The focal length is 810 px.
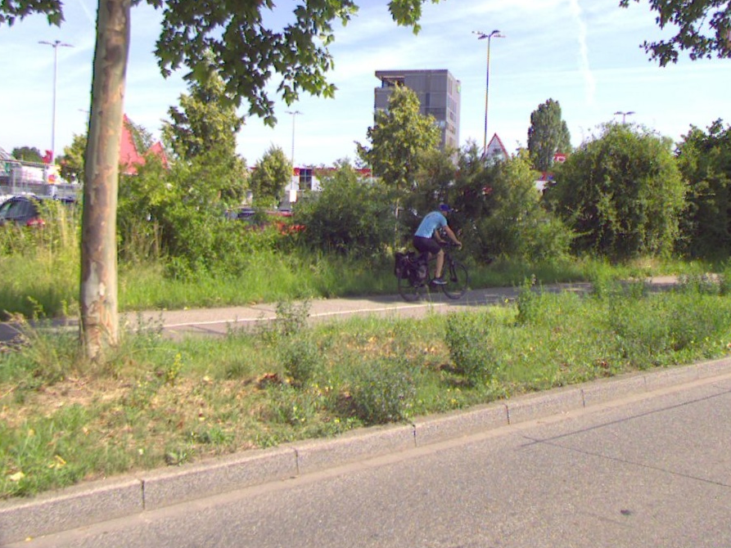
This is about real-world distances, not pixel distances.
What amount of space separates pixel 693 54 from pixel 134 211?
11.8 m

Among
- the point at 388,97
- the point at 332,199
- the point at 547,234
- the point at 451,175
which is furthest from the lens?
the point at 388,97

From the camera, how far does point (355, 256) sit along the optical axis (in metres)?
17.5

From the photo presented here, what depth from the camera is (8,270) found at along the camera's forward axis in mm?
12344

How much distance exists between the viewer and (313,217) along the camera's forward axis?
17256 mm

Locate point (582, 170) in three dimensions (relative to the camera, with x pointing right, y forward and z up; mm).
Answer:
(6166, 23030, 2846)

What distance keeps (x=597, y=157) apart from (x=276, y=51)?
1642 centimetres

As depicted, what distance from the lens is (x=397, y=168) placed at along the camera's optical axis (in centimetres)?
2790

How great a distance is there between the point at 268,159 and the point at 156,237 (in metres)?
37.3

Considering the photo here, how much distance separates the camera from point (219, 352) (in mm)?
7433

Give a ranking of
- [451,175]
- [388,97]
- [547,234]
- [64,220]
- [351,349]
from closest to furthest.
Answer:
[351,349], [64,220], [451,175], [547,234], [388,97]

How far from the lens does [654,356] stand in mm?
8037

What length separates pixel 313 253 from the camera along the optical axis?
17047 millimetres

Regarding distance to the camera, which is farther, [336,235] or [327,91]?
[336,235]

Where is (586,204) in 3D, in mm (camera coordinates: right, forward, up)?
(6397, 23463, 1934)

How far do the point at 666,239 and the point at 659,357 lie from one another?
1587 centimetres

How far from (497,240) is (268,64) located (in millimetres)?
13448

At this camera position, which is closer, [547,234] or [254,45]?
[254,45]

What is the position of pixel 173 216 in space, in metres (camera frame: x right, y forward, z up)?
(-3.43, 14.47, 1.00)

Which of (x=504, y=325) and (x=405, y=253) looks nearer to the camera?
(x=504, y=325)

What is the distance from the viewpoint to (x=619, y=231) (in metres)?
22.7

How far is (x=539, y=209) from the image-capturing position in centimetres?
2463

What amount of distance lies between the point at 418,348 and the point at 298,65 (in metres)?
3.15
